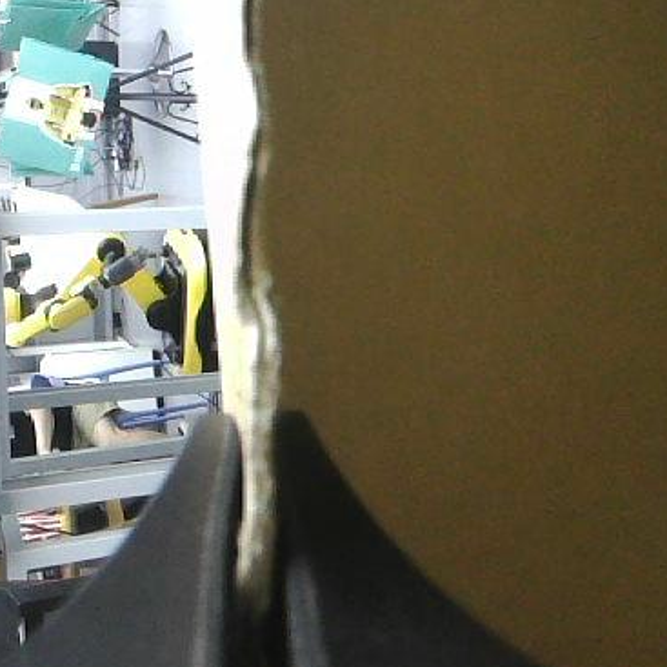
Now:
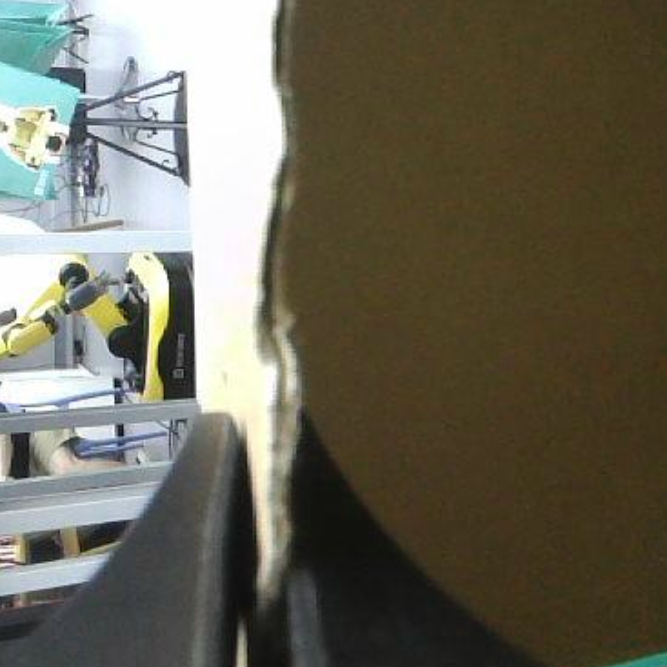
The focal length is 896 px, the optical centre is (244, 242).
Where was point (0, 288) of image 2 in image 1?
[40, 262]
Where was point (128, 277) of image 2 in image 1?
[164, 250]
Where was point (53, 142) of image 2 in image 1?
[88, 118]
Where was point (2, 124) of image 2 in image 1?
[38, 101]
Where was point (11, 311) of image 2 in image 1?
[52, 287]
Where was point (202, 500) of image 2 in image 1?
on the gripper
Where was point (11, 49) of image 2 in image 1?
[45, 27]
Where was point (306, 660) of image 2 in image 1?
on the gripper
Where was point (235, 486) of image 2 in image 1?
on the gripper
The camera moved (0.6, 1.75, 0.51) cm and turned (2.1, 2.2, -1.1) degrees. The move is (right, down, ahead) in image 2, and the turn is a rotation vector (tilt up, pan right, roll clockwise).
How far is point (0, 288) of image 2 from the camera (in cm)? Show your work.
In image 1: (40, 262)
Lens distortion: small
Without the rotation = (40, 262) rotated by (-2.1, -2.2, 1.1) degrees = (2, 291)
Parallax in y = 291 − 288 = 3 px, too small to triangulate
Depth ≈ 369.7 cm
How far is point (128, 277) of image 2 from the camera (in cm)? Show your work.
In image 1: (164, 250)
Lens distortion: small
Without the rotation = (164, 250) rotated by (-2.1, -2.2, 1.1) degrees = (129, 281)
Parallax in y = 281 − 277 = 4 px, too small to triangulate
Depth ≈ 362.4 cm
